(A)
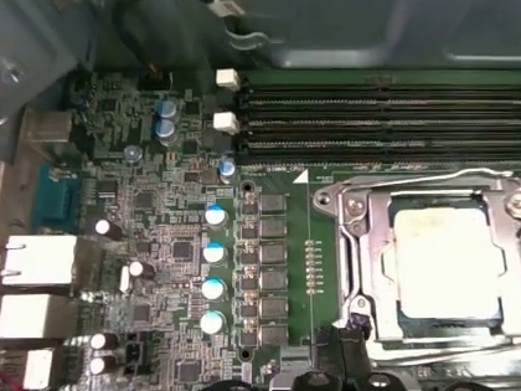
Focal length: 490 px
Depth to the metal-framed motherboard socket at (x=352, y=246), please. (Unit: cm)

20.1 centimetres.

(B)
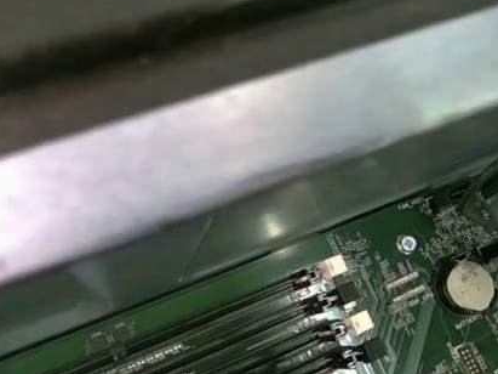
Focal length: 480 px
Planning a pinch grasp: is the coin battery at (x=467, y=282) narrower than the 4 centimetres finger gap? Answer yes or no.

Yes.

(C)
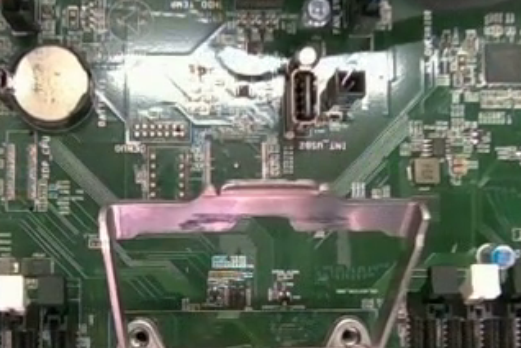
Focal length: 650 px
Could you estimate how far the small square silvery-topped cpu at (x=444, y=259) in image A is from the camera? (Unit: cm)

19.8 centimetres.

